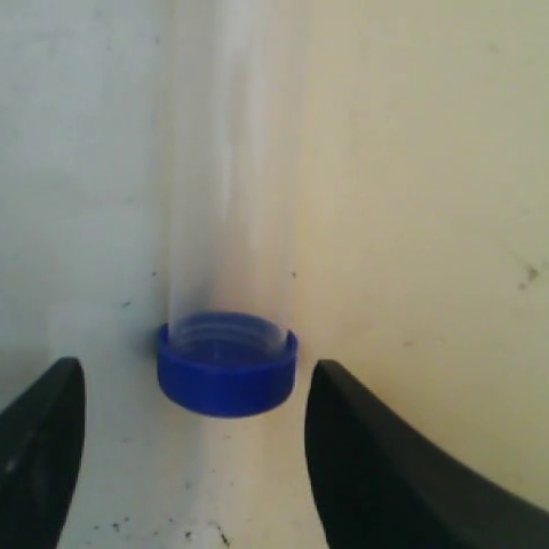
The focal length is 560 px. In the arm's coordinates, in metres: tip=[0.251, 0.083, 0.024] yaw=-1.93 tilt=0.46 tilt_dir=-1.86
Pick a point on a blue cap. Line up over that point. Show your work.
Blue cap: at (224, 376)
Going straight down, the gripper lands at: (201, 402)
Offset right in the image ≈ 0.003 m
Offset up in the image ≈ 0.007 m
Image right, in the arm's axes = (cos(yaw), sin(yaw)) = (cos(-1.93), sin(-1.93)) = (-0.352, -0.936)
Image up, in the arm's axes = (-sin(yaw), cos(yaw)) = (0.936, -0.352)
Move = offset right × image right + offset up × image up = 0.003 × (-0.352, -0.936) + 0.007 × (0.936, -0.352) = (0.005, -0.005) m
Target = tip + move = (0.251, 0.083) + (0.005, -0.005) = (0.256, 0.078) m
Length of the move = √(0.005² + (-0.005)²) = 0.007 m
Lined up before moving (within 0.02 m)? 0.007 < 0.02, so yes
